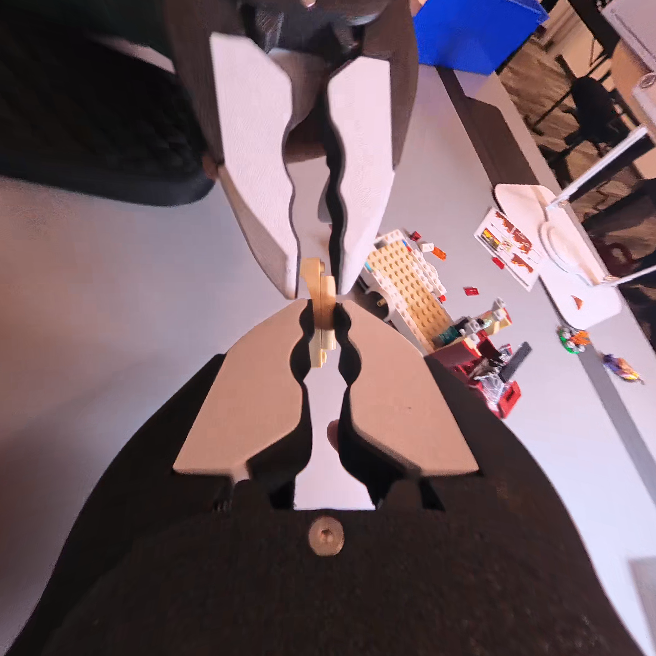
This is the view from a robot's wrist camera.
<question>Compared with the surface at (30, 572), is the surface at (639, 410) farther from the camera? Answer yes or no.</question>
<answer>yes</answer>
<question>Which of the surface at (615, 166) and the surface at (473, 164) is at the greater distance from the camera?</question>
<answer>surface at (615, 166)</answer>
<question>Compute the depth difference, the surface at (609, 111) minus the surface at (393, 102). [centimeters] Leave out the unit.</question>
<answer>158.8</answer>
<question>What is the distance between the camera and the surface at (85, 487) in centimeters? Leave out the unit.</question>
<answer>15.0</answer>
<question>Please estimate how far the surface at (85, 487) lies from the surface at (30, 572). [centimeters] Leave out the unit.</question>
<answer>3.5</answer>
